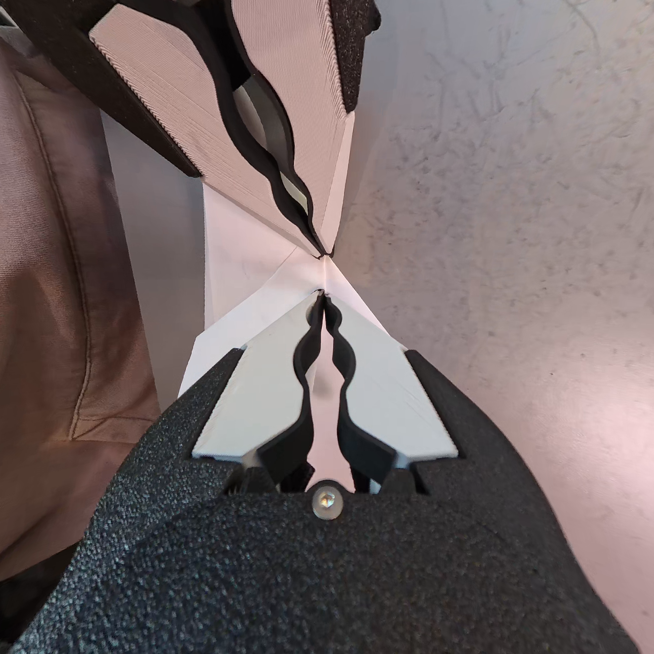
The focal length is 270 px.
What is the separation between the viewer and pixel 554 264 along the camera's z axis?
13.5 centimetres

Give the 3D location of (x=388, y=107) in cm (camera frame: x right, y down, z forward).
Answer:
(3.0, -10.7, 13.4)

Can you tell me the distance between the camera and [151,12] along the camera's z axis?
7.0cm

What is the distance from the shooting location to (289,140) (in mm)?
97

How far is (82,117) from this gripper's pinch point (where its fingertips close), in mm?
209

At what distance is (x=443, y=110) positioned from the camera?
0.131 meters

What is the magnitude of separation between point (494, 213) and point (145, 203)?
7.47 inches

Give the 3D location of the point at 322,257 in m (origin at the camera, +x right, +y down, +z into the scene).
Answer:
(-0.002, -0.038, 0.150)

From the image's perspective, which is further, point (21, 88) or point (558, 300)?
point (21, 88)

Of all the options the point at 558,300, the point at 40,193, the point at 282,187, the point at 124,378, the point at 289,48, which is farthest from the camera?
the point at 124,378

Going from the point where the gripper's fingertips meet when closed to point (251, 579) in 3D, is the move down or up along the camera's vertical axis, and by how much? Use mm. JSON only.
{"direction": "down", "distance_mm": 54}

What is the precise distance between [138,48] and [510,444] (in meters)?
0.141

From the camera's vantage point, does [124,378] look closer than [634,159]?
No

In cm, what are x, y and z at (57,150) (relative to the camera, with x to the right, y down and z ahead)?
(-17.0, -11.1, 17.4)

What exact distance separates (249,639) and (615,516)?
0.211 m

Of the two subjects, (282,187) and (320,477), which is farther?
(320,477)

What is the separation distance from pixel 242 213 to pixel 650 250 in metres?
0.202

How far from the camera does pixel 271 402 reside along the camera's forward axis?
77 mm

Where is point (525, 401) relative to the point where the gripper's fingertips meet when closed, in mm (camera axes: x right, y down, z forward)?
(107, 55, -5)

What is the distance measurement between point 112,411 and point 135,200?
0.152 m

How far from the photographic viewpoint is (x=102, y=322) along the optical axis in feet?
0.617

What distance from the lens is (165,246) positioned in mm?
162

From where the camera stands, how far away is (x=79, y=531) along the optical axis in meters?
0.228

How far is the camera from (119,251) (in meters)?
0.192

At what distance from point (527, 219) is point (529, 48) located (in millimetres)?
73

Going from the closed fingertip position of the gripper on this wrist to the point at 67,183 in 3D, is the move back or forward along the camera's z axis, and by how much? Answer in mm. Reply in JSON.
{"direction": "forward", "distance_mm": 22}

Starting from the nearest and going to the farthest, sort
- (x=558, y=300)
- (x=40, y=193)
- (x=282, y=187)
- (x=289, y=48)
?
(x=289, y=48) → (x=282, y=187) → (x=558, y=300) → (x=40, y=193)
